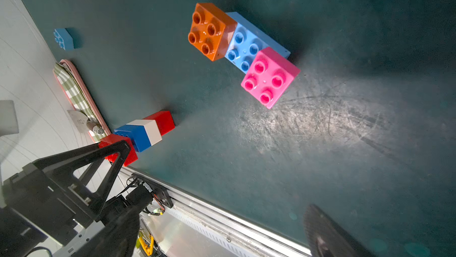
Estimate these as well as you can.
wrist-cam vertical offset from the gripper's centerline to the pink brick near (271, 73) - 6 centimeters up
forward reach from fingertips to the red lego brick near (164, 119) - 19 centimeters
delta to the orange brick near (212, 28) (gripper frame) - 0 centimeters to the left, 9 centimeters up and 10 centimeters forward
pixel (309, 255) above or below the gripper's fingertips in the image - below
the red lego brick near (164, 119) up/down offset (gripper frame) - 4 centimeters down
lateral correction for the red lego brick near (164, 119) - left
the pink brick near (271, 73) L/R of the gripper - right
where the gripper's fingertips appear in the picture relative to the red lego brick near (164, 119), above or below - below
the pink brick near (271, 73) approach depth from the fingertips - 7 centimeters
